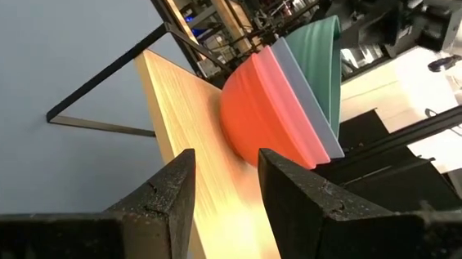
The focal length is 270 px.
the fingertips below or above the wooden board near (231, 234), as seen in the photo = above
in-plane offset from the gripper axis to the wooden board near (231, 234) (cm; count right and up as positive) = [1.6, -12.8]
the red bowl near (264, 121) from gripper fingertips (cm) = 17.1
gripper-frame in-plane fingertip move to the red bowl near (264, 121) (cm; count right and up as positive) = [5.2, -4.4]
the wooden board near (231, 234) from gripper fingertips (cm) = 15.8
